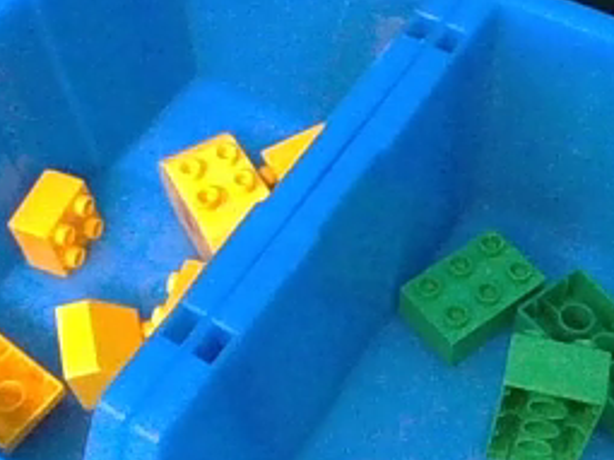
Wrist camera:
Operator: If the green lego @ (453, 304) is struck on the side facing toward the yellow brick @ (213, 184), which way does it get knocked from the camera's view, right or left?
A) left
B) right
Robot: B)
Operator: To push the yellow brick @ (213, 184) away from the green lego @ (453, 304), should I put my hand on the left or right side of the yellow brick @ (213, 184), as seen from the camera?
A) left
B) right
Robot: B)
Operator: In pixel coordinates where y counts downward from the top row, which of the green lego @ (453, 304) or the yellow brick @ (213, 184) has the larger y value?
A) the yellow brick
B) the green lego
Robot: B)
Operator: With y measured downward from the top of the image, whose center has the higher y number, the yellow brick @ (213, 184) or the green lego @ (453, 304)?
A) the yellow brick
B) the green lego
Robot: B)
